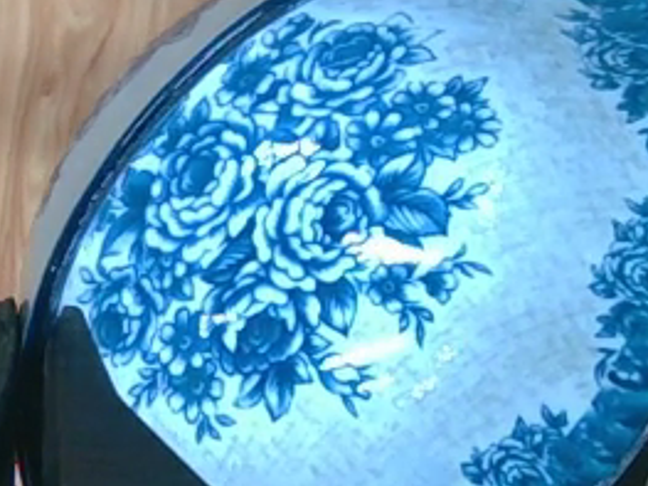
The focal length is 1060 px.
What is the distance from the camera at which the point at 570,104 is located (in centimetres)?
18.2

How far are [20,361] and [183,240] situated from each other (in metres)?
0.064

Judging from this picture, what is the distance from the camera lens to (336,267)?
20.4 cm

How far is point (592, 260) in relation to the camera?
19.8 centimetres

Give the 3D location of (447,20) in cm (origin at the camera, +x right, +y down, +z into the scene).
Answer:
(1.8, -3.5, 17.3)

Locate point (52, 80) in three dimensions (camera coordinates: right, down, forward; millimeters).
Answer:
(-74, -44, 281)

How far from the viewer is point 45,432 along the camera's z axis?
0.096 metres

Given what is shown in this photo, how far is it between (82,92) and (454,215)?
0.127 metres

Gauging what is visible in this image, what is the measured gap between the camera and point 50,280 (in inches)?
5.26

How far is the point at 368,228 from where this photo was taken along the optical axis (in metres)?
0.203

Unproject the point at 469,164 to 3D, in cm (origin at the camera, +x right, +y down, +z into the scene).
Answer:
(2.4, -1.4, 19.8)

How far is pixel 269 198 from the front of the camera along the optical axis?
192 millimetres

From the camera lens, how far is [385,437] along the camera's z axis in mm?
206

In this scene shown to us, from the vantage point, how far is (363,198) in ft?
0.656

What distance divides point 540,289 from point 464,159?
27 mm

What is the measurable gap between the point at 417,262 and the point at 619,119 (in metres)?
0.046
